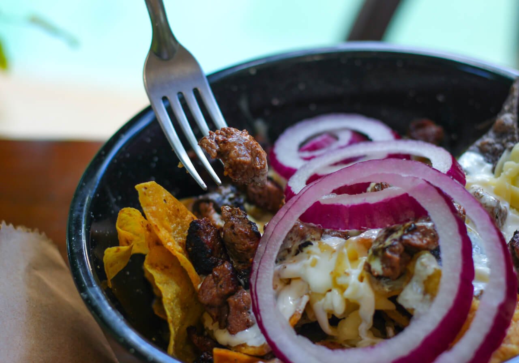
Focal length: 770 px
Could you tell me how long the sliced red onion at 384,207 is in the real world? Reply in plain English.
The object referred to as the sliced red onion at 384,207 is roughly 6.6 centimeters long.
